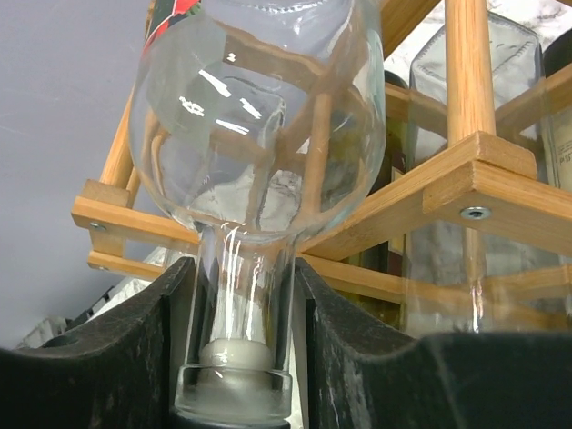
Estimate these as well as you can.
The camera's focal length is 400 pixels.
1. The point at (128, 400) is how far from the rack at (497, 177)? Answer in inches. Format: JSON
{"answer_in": 3.9}
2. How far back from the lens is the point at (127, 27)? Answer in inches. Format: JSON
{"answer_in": 13.0}
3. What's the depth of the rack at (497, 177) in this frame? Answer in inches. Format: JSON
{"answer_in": 4.1}
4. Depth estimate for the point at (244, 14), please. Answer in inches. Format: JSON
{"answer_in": 4.7}
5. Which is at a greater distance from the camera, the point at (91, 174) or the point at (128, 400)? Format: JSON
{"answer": "point at (91, 174)"}
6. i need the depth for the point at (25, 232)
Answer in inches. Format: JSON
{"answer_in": 15.5}
